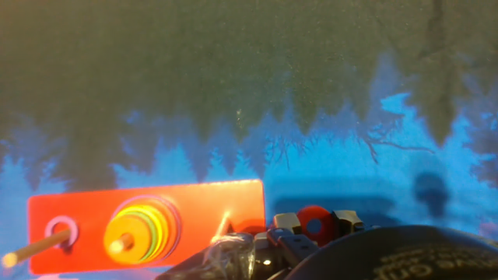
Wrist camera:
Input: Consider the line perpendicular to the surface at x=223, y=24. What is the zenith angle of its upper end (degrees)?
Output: 0
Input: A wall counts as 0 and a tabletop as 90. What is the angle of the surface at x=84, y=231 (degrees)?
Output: 89
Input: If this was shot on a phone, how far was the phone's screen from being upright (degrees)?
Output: 86
